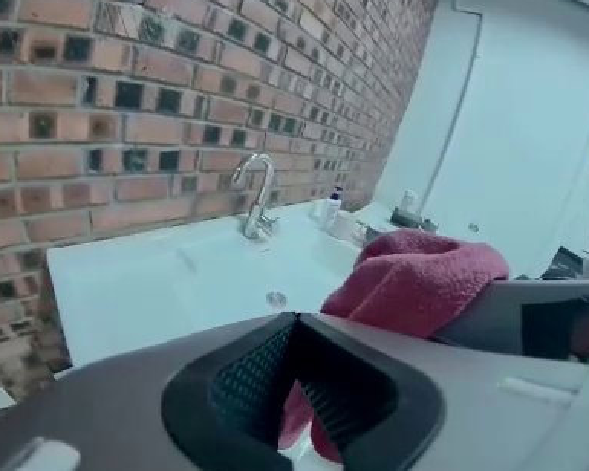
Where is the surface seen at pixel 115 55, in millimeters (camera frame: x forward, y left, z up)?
(242, 287, 276)

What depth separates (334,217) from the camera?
0.876 m

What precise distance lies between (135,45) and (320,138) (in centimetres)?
66.2

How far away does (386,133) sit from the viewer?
51.85 inches

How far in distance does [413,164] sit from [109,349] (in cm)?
179.1

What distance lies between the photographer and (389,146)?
4.836 feet

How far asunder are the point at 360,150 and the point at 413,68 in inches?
30.89

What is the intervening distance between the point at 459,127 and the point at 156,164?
1718 mm

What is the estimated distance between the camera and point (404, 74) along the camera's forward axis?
1109 millimetres

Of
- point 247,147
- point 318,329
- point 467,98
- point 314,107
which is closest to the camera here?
point 318,329

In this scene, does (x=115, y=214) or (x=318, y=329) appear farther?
(x=115, y=214)

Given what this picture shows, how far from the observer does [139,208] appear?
16.99 inches

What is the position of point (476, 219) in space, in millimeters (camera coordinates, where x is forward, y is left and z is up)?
(1332, -1232, 79)

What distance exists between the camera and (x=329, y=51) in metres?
0.588

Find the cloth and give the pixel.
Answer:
[419, 280]

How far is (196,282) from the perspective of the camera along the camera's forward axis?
474 mm

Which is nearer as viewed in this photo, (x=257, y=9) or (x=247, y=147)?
(x=257, y=9)

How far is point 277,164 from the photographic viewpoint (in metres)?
0.701
